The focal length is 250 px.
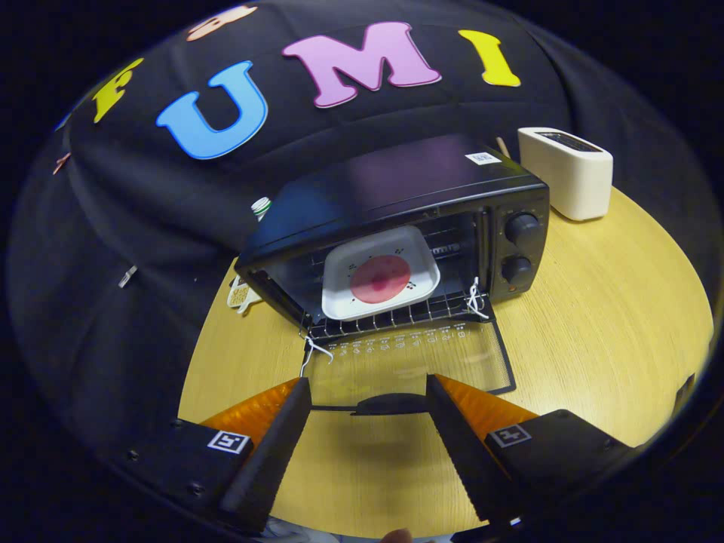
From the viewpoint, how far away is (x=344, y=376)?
305 millimetres

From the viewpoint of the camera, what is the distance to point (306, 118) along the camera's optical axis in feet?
1.763

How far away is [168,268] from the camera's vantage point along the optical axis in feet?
2.239

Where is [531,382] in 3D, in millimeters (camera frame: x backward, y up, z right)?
(-210, -147, 198)

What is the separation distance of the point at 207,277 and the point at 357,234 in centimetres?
84.6

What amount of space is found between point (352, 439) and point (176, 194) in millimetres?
872

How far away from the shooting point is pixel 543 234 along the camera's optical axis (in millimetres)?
197

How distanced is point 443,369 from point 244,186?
2.492ft

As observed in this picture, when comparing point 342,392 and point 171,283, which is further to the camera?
point 171,283

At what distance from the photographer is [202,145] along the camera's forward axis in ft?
1.741

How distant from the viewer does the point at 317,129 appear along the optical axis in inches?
22.33

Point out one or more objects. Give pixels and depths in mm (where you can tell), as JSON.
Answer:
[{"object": "white square plate", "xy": [380, 272], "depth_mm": 315}, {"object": "cream toaster", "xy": [566, 172]}, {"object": "round wooden table", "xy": [603, 316]}, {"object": "black toaster oven", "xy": [392, 218], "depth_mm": 197}, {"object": "small white bottle cap", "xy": [262, 205], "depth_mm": 426}, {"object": "wire rack", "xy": [392, 316]}]

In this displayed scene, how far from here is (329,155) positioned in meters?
0.632

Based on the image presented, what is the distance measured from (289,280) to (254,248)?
7.7cm

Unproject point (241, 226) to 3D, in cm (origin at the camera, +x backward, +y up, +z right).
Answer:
(-77.1, 18.0, -41.4)

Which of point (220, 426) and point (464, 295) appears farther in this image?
point (464, 295)

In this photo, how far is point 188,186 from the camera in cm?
61.2

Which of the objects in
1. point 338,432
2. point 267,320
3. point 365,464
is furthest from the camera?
point 267,320
